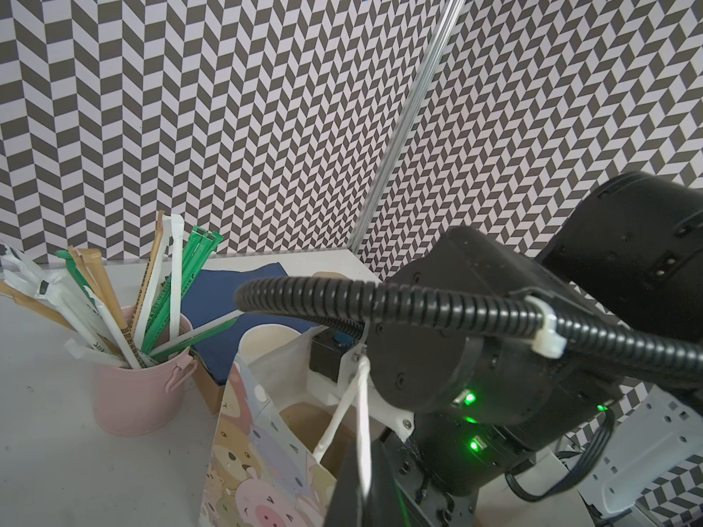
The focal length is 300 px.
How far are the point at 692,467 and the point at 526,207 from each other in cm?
58.3

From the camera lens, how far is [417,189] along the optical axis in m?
0.92

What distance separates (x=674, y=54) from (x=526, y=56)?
0.815 ft

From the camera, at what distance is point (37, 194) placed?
44.0 centimetres

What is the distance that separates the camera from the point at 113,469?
1.005 feet

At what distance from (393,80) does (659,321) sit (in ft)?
2.72

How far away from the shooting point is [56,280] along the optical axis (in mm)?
228

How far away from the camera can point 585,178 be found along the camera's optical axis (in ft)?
2.10

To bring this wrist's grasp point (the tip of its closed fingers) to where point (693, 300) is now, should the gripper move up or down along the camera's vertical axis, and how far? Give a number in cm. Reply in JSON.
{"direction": "up", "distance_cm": 4.5}

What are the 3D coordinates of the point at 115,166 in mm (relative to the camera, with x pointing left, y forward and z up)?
(381, 486, 144)

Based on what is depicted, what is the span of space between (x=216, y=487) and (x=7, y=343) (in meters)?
0.36

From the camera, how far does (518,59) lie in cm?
71.4

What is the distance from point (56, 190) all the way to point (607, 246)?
0.65 m

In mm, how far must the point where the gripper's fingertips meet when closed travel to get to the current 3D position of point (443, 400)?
34

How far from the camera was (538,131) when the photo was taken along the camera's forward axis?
69.5 centimetres

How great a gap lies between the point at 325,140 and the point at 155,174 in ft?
1.26

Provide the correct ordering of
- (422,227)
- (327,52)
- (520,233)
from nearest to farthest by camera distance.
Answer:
(327,52) < (520,233) < (422,227)

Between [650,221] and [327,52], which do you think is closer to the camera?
[650,221]

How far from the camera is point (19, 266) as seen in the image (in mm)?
211

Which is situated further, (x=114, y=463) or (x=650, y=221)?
(x=114, y=463)

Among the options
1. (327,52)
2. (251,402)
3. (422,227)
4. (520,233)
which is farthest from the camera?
(422,227)

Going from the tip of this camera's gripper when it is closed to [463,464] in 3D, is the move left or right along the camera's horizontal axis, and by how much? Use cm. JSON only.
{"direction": "right", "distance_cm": 6.4}

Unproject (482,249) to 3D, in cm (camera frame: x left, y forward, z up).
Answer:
(-4.8, 10.8, 0.4)

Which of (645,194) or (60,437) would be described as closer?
(645,194)

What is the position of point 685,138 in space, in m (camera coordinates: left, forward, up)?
(-0.596, 0.545, 0.211)

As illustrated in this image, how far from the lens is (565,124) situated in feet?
2.17

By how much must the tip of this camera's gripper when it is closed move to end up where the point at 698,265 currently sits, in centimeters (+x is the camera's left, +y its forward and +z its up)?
(-12.3, 1.3, 5.6)
